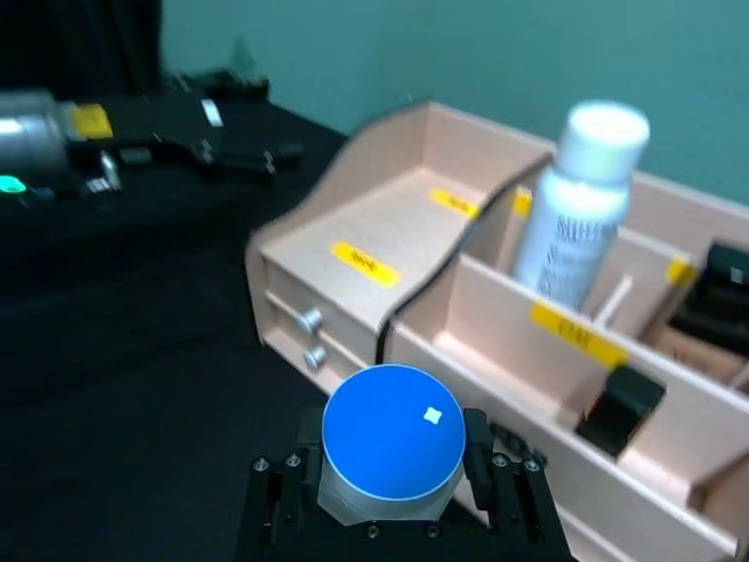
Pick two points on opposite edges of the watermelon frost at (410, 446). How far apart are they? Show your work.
Physical size: about 4.5 cm
Edges: (321, 442), (464, 449)
Apparent size = sqrt((464 - 321)^2 + (449 - 442)^2) = 143 px
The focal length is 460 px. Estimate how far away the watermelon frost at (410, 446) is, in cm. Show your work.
Depth = focal length * physical size / apparent size = 460 * 4.5 / 143 = 14.5 cm
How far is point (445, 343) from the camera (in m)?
0.294
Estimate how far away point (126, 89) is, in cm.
84.8
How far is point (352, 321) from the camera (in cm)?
26.2
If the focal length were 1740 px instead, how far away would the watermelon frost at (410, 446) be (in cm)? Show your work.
Depth = focal length * physical size / apparent size = 1740 * 4.5 / 143 = 54.8 cm
